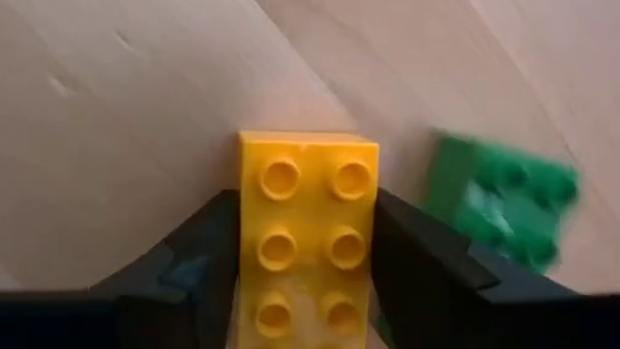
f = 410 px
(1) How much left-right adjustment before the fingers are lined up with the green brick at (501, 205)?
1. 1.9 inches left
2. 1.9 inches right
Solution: 2
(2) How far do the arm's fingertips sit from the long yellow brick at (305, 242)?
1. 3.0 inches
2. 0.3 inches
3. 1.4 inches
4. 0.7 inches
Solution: 4
